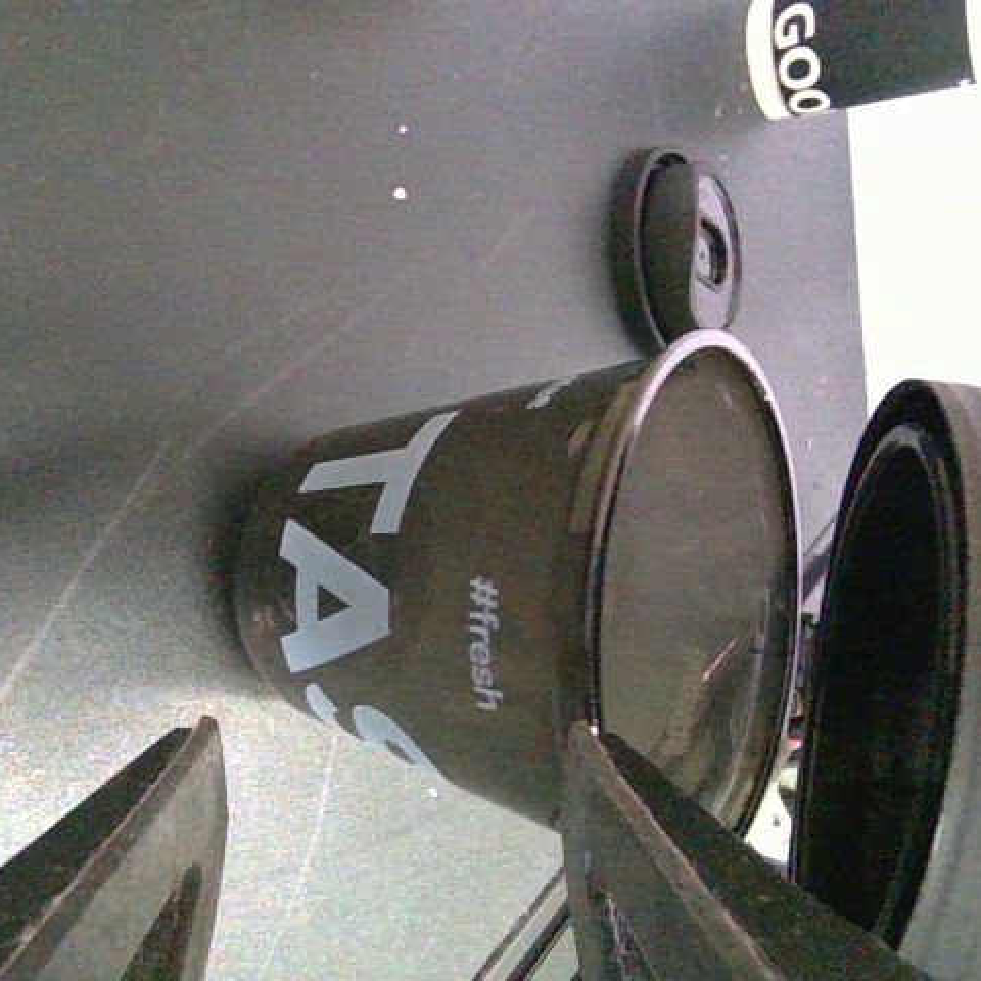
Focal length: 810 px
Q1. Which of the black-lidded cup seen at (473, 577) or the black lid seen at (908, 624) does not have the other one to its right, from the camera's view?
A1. the black lid

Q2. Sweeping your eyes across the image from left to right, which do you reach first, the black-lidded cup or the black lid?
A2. the black-lidded cup

